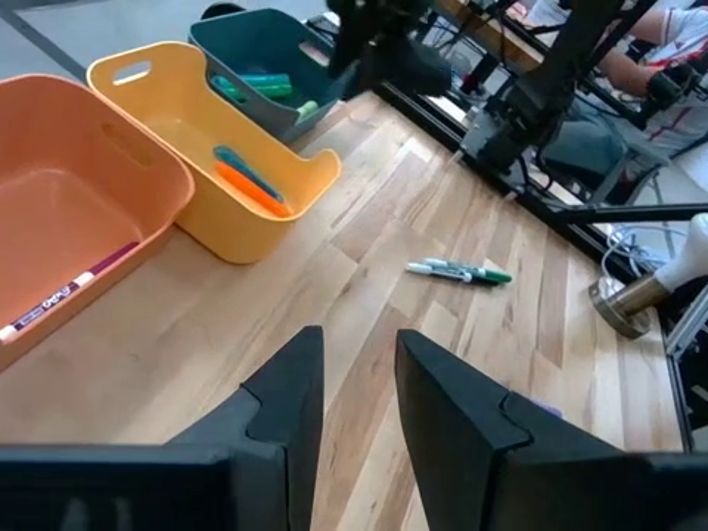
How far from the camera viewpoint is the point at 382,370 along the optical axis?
1.402ft

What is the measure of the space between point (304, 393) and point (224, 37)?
561mm

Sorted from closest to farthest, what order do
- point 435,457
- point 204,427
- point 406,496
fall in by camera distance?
point 204,427, point 435,457, point 406,496

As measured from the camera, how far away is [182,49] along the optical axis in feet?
1.45

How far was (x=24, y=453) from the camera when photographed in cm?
3.3

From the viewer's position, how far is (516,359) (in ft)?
1.77

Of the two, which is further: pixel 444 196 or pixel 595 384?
pixel 444 196

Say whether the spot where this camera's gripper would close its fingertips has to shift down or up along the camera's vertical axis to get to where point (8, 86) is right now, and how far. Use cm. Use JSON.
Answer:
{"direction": "up", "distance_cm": 14.1}

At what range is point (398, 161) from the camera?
2.250ft

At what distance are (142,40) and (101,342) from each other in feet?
7.14

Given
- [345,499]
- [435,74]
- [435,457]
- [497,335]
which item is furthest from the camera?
[497,335]

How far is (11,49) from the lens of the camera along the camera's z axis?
5.350 ft

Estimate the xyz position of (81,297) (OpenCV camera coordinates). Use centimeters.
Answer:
(-17.0, 2.0, 28.8)

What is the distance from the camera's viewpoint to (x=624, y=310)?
2.333 ft

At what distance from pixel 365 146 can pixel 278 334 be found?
356 mm

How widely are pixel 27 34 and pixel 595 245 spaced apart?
203.8 cm

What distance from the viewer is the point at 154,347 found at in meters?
0.33

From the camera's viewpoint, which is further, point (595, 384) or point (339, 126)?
point (339, 126)

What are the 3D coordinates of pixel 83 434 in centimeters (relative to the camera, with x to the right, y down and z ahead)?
(-16.2, 10.1, 27.4)

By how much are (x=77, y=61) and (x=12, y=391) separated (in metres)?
1.92

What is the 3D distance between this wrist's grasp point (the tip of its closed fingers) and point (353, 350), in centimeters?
32.0

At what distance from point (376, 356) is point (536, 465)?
386mm

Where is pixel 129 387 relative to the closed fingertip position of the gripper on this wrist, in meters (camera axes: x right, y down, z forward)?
(-0.151, 0.060, 0.194)

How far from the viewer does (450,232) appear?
63.6 centimetres

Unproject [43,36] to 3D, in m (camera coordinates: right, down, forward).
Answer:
(-1.190, -0.880, 1.754)

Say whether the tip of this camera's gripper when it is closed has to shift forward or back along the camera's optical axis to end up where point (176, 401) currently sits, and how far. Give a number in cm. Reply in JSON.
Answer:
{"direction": "forward", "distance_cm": 20.6}
